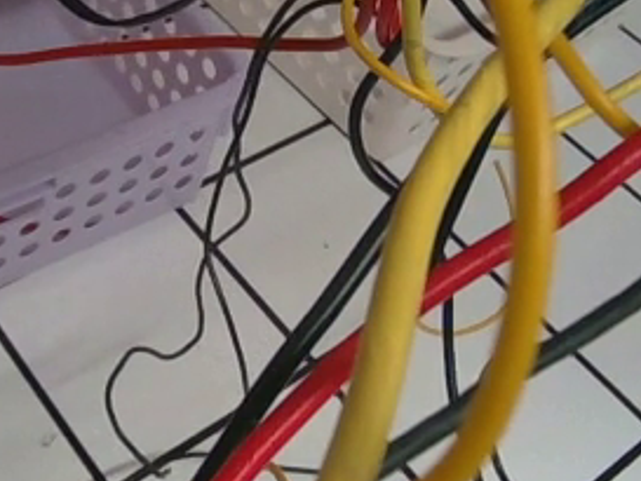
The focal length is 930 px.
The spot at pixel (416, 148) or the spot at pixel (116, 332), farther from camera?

spot at pixel (416, 148)

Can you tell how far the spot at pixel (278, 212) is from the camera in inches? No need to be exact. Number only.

17

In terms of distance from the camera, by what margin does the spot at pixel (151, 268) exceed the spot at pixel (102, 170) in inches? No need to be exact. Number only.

2

